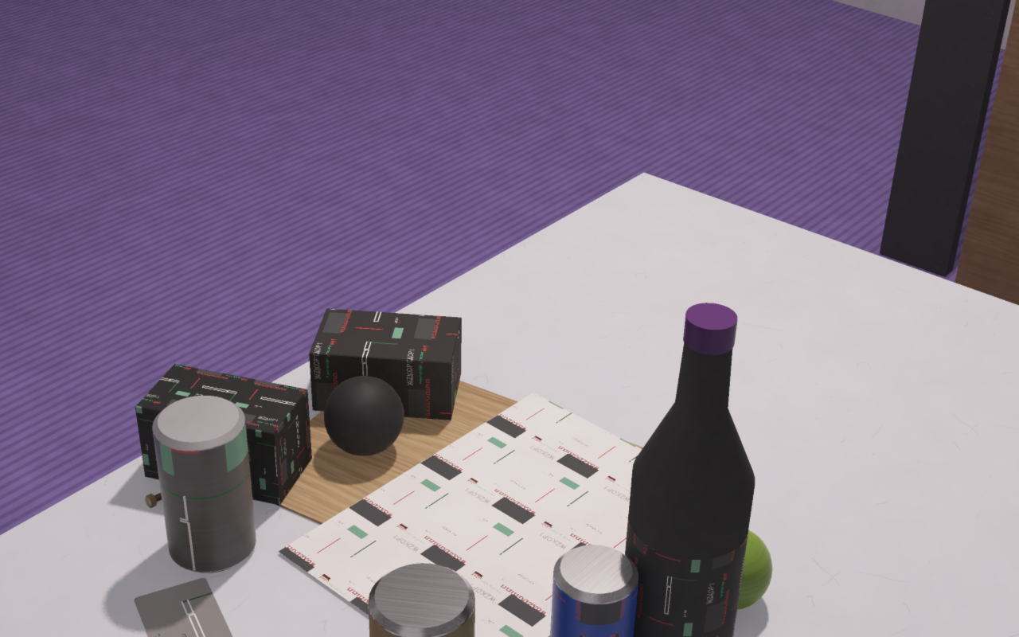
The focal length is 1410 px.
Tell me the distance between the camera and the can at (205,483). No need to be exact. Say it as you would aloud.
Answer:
one hundred one centimetres
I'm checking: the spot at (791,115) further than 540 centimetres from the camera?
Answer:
nope
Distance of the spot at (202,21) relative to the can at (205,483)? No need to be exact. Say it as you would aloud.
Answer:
three hundred thirty-five centimetres
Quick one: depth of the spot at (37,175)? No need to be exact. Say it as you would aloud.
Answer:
three hundred twenty-four centimetres
